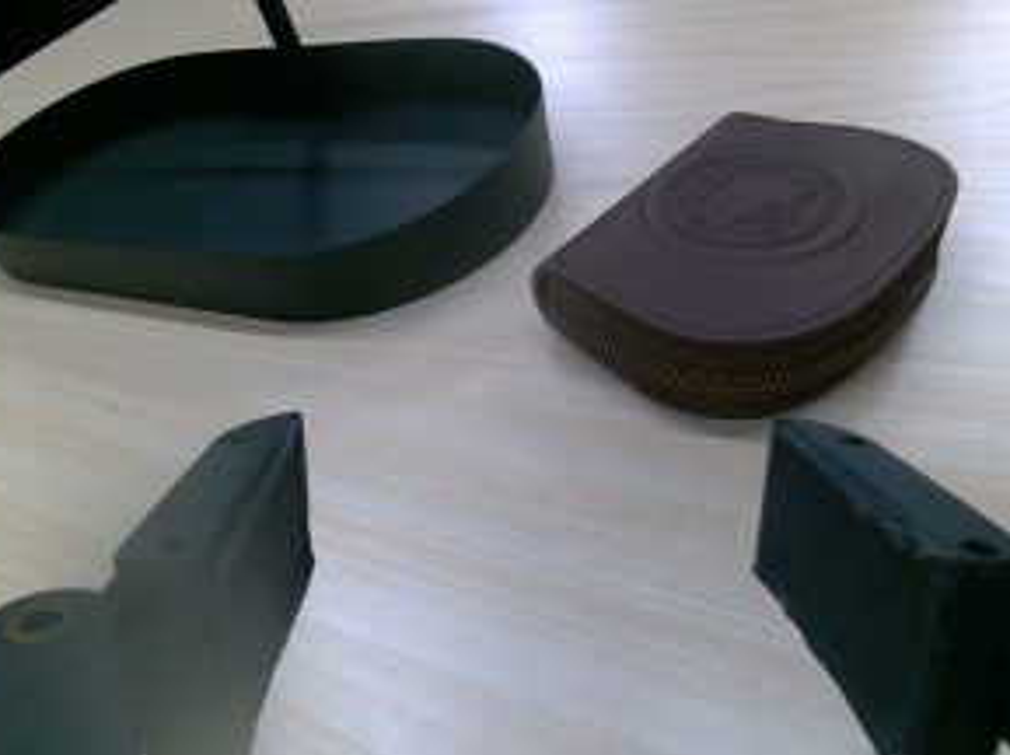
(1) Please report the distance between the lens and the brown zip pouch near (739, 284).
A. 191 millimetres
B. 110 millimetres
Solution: A
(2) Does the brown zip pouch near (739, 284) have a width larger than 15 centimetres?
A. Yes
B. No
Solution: B
